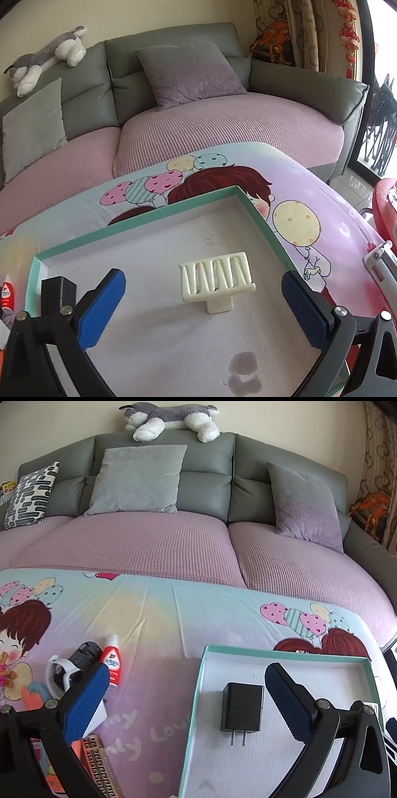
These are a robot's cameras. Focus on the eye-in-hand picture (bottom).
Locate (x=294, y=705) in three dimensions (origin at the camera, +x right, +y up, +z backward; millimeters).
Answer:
(47, -49, -70)

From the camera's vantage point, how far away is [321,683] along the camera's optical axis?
21.1 centimetres

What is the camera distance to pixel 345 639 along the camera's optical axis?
0.280 meters

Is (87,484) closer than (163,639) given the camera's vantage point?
No

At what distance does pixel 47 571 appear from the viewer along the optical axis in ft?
1.114

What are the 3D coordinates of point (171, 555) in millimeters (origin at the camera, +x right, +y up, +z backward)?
(-64, 109, -447)

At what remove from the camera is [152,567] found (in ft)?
1.349

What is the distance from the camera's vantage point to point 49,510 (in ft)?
2.353

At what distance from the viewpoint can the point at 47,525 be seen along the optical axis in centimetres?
63.6

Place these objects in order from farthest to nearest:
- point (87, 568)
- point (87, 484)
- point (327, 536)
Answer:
point (87, 484) > point (327, 536) > point (87, 568)

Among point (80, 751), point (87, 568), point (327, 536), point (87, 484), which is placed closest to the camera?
point (80, 751)

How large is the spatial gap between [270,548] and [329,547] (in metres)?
0.419

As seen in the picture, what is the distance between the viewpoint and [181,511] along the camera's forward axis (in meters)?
0.756

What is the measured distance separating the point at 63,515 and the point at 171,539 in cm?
78.7

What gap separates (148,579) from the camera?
35.5cm

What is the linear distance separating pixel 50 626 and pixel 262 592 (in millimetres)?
391

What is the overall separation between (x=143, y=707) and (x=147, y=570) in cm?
29.8

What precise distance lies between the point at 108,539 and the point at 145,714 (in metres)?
0.474

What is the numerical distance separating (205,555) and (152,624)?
0.261 m

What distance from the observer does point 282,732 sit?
6.36 inches

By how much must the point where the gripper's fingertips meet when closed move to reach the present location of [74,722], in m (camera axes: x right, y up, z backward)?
(-0.044, -0.009, 0.074)

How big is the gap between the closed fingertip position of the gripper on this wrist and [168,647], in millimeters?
119

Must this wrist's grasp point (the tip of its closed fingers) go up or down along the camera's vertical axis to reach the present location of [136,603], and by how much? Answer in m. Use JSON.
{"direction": "up", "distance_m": 0.037}

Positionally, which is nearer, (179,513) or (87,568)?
(87,568)

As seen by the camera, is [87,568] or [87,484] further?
[87,484]

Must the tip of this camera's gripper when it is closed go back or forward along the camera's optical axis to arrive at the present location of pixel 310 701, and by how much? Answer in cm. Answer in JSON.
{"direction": "back", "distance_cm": 6.1}

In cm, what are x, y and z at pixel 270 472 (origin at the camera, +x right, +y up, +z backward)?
(34.7, 60.8, -69.8)
